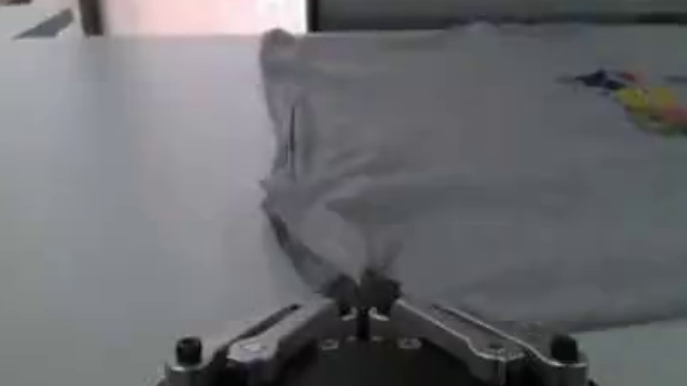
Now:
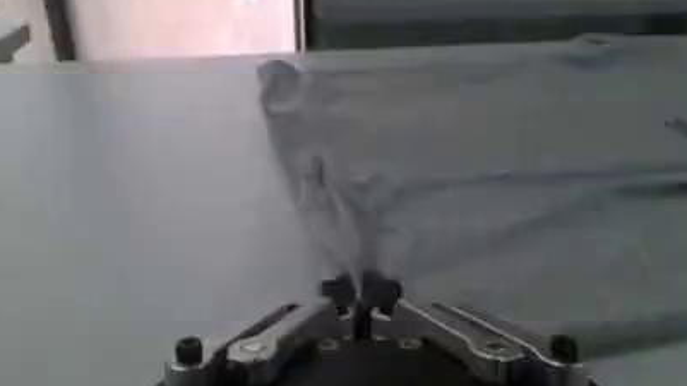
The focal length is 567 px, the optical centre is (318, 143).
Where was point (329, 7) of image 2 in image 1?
[334, 3]
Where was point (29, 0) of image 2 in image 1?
out of view
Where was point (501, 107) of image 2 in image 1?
[444, 73]
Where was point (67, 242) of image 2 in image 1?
[109, 148]
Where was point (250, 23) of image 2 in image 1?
[266, 18]
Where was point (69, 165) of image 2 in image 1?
[108, 104]
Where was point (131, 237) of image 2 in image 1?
[153, 146]
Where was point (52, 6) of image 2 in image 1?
out of view
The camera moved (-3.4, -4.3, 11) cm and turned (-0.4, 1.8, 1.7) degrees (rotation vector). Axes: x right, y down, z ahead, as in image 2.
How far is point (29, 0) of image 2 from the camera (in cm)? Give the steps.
Same point in image 1: out of view, so can't triangulate
Estimated depth ≈ 163.3 cm
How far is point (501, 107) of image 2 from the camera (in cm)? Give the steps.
Same point in image 1: (444, 73)
Lens distortion: small
With the camera's turn undone = (444, 73) rotated by (0.4, -1.8, -1.7) degrees = (423, 66)
Shift in x = 423 - 501 = -78 px
Pixels from centre = 423 - 318 = 105 px
Depth = (focal length · move right - pixels from centre · move ahead) / shift = (567 · (-3.4) - 105 · 11) / (-78) = (-1927.8 - 1155) / (-78) = -3082.8 / (-78) = 39.5 cm
